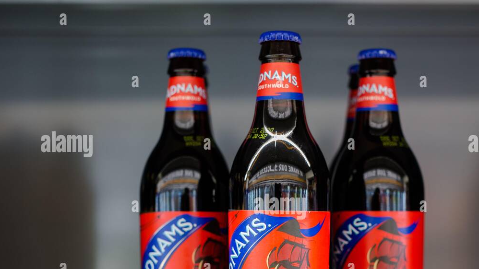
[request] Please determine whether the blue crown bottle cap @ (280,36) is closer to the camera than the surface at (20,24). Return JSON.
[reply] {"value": true}
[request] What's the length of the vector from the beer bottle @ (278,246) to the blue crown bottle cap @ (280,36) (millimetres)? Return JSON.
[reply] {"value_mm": 157}
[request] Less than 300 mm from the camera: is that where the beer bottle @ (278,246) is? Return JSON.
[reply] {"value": false}
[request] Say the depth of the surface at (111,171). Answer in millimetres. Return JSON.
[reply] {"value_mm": 938}
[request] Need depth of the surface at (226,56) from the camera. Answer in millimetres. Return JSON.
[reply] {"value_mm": 934}
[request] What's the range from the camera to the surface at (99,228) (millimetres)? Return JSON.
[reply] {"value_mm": 936}
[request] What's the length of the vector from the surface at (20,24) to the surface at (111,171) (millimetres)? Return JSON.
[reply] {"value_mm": 158}
